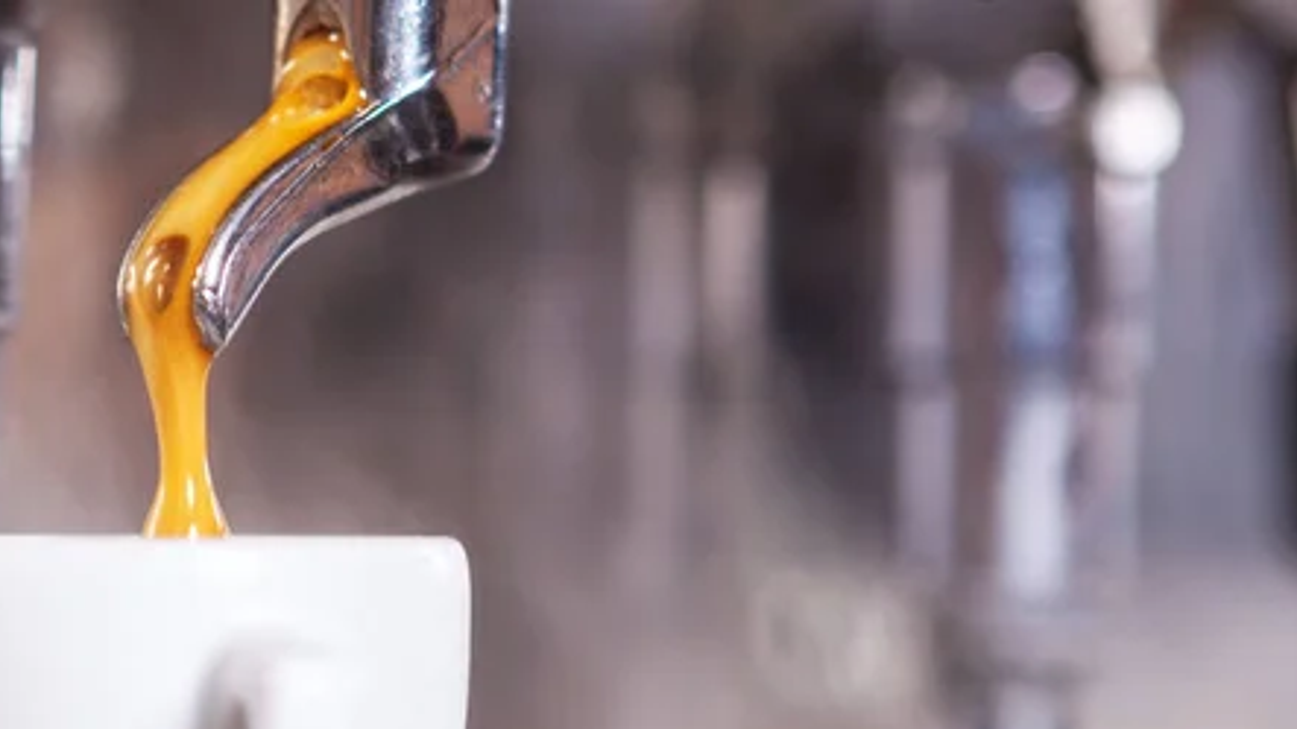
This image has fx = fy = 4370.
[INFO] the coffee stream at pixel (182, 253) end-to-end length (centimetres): 6
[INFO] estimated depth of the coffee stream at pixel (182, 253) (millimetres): 476
